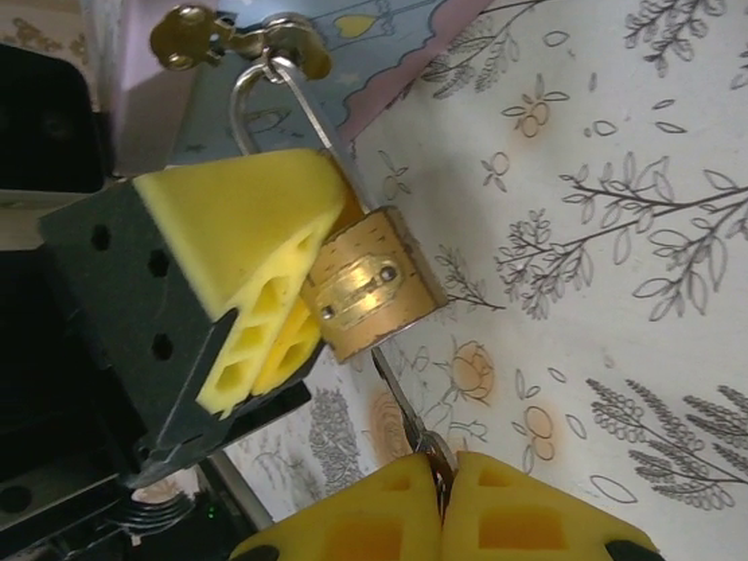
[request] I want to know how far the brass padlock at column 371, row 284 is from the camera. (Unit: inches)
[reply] The brass padlock at column 371, row 284 sits about 4.4in away.
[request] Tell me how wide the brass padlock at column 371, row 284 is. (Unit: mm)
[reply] I'd say 28mm.
